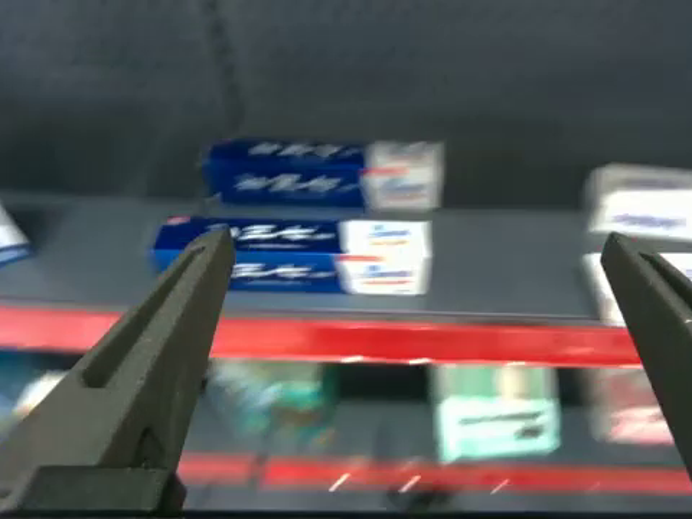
(1) Do you have the dark blue boxes in sight? Return JSON.
Solution: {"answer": true}
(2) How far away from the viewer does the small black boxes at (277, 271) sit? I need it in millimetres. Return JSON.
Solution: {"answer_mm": null}
